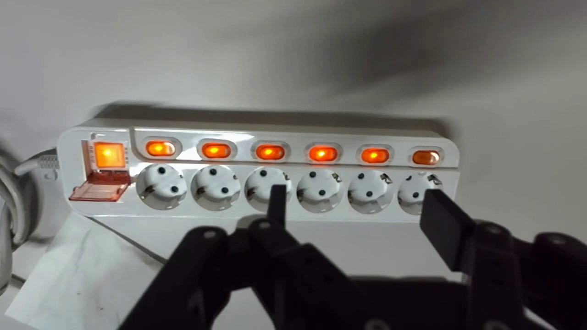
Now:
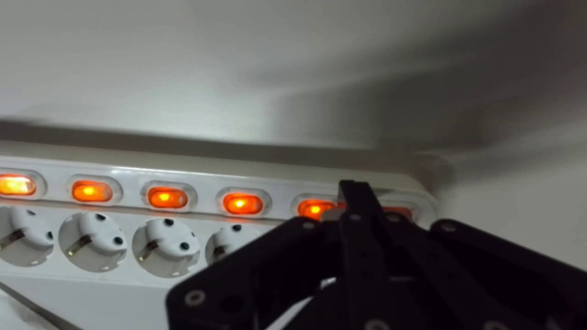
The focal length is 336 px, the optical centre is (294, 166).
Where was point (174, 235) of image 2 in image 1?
[270, 182]
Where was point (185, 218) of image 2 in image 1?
[283, 166]
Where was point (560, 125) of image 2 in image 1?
[536, 89]
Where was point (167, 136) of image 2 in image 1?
[259, 110]
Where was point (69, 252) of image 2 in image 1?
[195, 198]
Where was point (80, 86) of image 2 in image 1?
[196, 76]
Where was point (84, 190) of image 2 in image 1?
[211, 150]
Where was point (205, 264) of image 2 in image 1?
[296, 200]
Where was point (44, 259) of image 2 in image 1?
[177, 204]
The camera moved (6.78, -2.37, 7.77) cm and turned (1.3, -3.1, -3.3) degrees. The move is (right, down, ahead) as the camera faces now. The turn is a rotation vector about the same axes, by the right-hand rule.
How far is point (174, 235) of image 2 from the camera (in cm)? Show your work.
Same point in image 1: (270, 182)
Lens distortion: small
Without the rotation = (270, 182) rotated by (-1.3, 3.1, 3.3) degrees = (287, 189)
Parallax in x = 287 − 174 = 113 px
Pixels from centre = 287 − 294 = -7 px
Depth = (focal length × move right − pixels from centre × move ahead) / parallax = (336 × 6.78 − (-7) × 7.77) / 113 = (2278.08 − (-54.39)) / 113 = 2332.47 / 113 = 20.6 cm
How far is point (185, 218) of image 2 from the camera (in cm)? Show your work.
Same point in image 1: (283, 166)
Lens distortion: small
Without the rotation = (283, 166) rotated by (-1.3, 3.1, 3.3) degrees = (301, 174)
Parallax in x = 301 − 185 = 116 px
Pixels from centre = 301 − 294 = 7 px
Depth = (focal length × move right − pixels from centre × move ahead) / parallax = (336 × 6.78 − 7 × 7.77) / 116 = (2278.08 − 54.39) / 116 = 2223.69 / 116 = 19.2 cm
